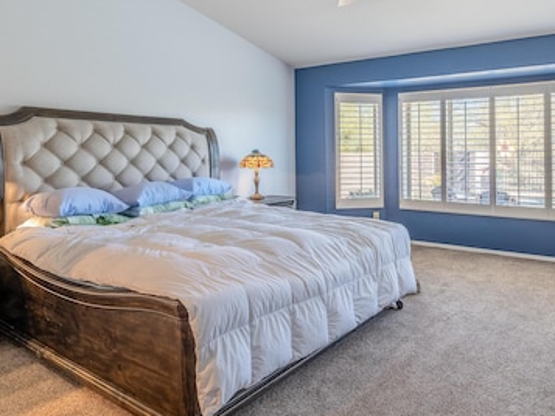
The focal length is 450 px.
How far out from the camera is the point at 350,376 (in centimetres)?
258

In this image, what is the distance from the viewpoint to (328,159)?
606cm

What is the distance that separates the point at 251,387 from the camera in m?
2.28

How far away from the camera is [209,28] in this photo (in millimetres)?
5159

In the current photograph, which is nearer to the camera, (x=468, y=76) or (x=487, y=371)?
(x=487, y=371)

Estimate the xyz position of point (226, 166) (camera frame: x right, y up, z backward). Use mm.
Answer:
(-574, 508, -5549)

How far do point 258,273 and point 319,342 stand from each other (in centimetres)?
57

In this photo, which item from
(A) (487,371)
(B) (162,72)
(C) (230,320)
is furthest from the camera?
(B) (162,72)

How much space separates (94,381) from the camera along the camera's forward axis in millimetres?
2511

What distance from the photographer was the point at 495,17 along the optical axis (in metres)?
3.94

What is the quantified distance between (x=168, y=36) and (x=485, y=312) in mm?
4031

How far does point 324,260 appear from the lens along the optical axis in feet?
8.83

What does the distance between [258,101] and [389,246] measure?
325 cm

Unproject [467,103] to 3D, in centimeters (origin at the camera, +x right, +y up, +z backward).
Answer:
(234, 129, -517)

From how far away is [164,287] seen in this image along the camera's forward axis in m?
2.06

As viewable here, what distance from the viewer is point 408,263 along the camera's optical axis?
3.46 metres

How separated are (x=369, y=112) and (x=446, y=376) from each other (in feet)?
13.6

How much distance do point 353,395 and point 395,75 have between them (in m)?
4.05

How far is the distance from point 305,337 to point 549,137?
3.85 metres

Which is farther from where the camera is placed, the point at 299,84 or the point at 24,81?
the point at 299,84

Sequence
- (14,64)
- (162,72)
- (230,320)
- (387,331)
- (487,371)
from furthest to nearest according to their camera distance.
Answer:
(162,72) > (14,64) > (387,331) > (487,371) > (230,320)

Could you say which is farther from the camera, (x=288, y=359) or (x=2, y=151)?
(x=2, y=151)

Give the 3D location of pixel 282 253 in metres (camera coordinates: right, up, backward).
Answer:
(0.04, -0.25, -2.58)
